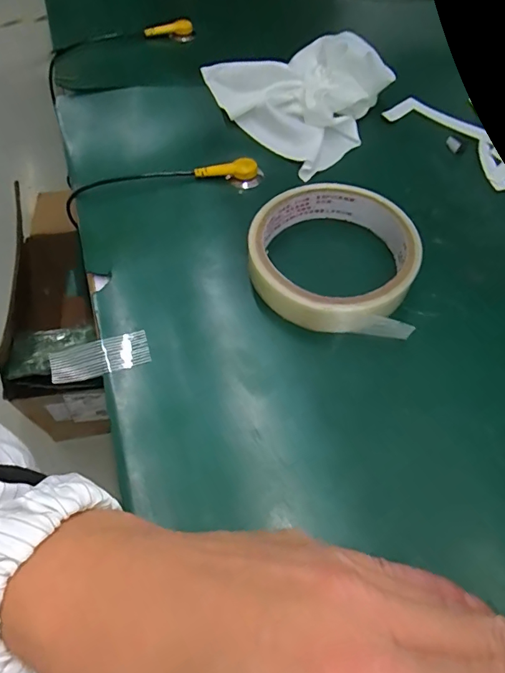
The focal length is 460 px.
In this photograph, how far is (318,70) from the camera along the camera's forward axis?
0.335m

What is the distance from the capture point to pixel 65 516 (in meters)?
0.158

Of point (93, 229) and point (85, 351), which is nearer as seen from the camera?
point (85, 351)

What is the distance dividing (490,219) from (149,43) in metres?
0.319

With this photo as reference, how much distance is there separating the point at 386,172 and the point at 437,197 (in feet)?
0.125

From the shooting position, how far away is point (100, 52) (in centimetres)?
39.1

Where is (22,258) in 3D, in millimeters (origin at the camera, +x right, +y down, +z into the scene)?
(-445, -151, 898)

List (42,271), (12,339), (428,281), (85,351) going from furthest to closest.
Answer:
(42,271), (12,339), (428,281), (85,351)

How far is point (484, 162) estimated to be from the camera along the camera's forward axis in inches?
12.29

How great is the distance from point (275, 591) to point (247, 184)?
0.251 m

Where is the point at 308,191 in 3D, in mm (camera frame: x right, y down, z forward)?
(33, -85, 273)

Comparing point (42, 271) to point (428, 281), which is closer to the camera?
point (428, 281)

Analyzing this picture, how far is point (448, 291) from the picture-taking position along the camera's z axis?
260 millimetres

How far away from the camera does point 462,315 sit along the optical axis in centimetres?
25.1

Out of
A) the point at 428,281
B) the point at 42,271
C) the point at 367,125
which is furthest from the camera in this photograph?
the point at 42,271

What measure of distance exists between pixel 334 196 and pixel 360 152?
0.070 m

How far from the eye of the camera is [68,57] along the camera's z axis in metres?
0.383

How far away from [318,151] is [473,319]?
152 millimetres

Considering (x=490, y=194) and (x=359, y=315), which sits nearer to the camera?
(x=359, y=315)

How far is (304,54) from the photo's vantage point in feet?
1.128

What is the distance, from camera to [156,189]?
294 millimetres

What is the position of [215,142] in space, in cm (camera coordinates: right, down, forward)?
(-2.6, -13.5, 32.3)

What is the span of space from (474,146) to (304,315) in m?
0.191
